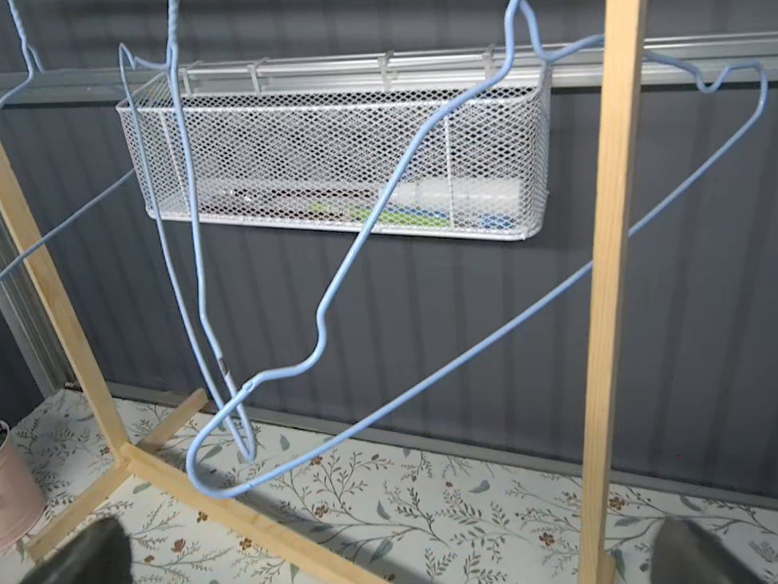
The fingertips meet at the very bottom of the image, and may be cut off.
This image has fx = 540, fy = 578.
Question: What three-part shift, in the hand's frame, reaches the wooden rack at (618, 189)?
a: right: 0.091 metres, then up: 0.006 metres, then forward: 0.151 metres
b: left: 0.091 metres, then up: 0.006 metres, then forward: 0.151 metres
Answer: a

